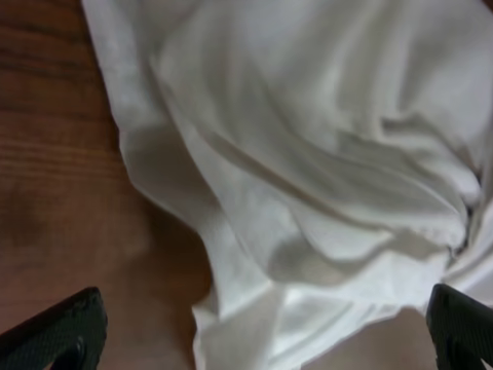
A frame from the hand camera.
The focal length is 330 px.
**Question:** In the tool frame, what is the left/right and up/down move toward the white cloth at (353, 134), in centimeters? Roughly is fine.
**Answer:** Right: 3 centimeters, up: 3 centimeters.

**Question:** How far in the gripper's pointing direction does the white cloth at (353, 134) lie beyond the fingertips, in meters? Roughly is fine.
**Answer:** 0.05 meters.

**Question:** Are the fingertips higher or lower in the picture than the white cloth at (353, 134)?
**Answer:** Lower.

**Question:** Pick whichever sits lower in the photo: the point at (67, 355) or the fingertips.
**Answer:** The point at (67, 355).

